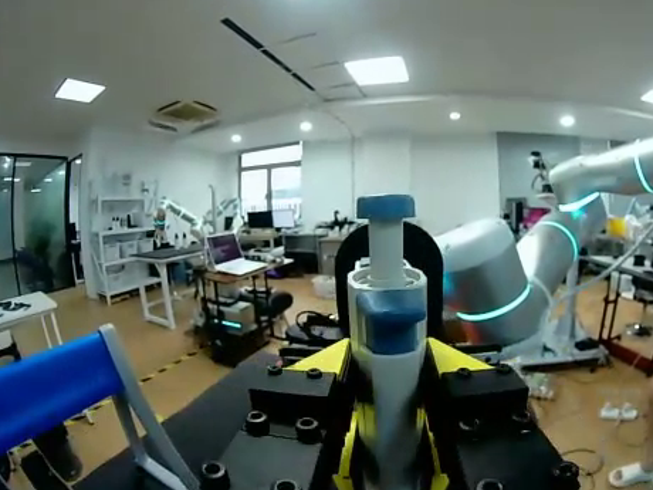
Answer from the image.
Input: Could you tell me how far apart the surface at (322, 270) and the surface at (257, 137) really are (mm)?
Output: 2727 millimeters
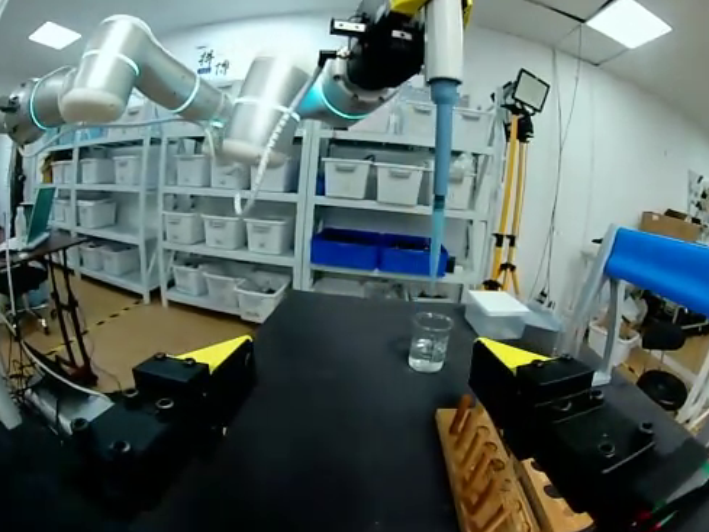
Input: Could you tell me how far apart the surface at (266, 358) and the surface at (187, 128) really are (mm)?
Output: 2074 millimeters
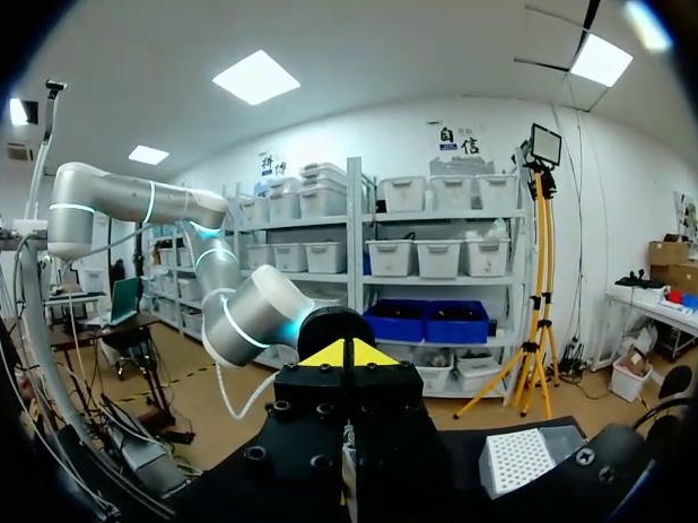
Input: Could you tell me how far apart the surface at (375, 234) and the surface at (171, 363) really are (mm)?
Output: 2458 millimeters
